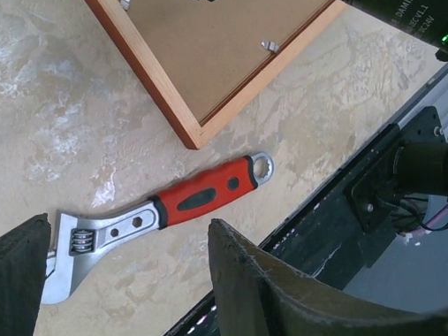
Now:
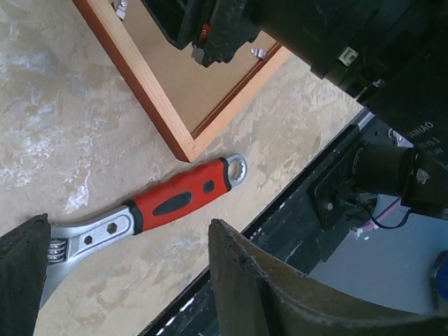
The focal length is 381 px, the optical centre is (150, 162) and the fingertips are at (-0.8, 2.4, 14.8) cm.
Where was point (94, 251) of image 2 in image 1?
[120, 243]
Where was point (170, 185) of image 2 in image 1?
[193, 182]
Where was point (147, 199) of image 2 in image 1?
[171, 195]
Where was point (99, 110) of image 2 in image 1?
[122, 111]
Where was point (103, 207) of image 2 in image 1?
[129, 202]
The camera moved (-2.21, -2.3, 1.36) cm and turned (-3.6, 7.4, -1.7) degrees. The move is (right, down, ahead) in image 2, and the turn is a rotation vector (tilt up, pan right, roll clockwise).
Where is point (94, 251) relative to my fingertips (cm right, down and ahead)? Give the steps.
Same point in image 1: (120, 243)
Lens distortion: small
Corrected for the turn = (120, 243) rotated by (3.6, -7.4, 1.7) degrees = (68, 218)
Shift in y = 218 - 251 = -33 px
Pixels from centre = 218 - 162 = 56 px
Depth = (focal length * move down - pixels from centre * move ahead) / shift = (381 * (-2.3) - 56 * 1.36) / (-33) = (-876.3 - 76.16) / (-33) = -952.46 / (-33) = 28.9 cm
Right of the camera = (x - centre x) * depth / focal length = (94 - 150) * 28.9 / 381 = -4.2 cm
Down from the camera = (y - centre y) * depth / focal length = (251 - 162) * 28.9 / 381 = 6.8 cm
From the fingertips = (right, down, depth) - fingertips = (-4.2, 6.8, 28.9) - (-0.8, 2.4, 14.8) = (-3.4, 4.4, 14.1) cm
Would closing now pinch that exact spot? no
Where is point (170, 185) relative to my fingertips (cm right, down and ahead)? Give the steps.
Same point in image 1: (193, 182)
Lens distortion: small
Corrected for the turn = (193, 182) rotated by (3.6, -7.4, 1.7) degrees = (143, 158)
Shift in x = 143 - 170 = -27 px
Pixels from centre = 143 - 150 = -7 px
Depth = (focal length * move right - pixels from centre * move ahead) / shift = (381 * (-2.21) - (-7) * 1.36) / (-27) = (-842.01 - (-9.52)) / (-27) = -832.49 / (-27) = 30.8 cm
Right of the camera = (x - centre x) * depth / focal length = (170 - 150) * 30.8 / 381 = 1.6 cm
Down from the camera = (y - centre y) * depth / focal length = (185 - 162) * 30.8 / 381 = 1.9 cm
From the fingertips = (right, down, depth) - fingertips = (1.6, 1.9, 30.8) - (-0.8, 2.4, 14.8) = (2.4, -0.5, 16.0) cm
Would closing now pinch that exact spot? no
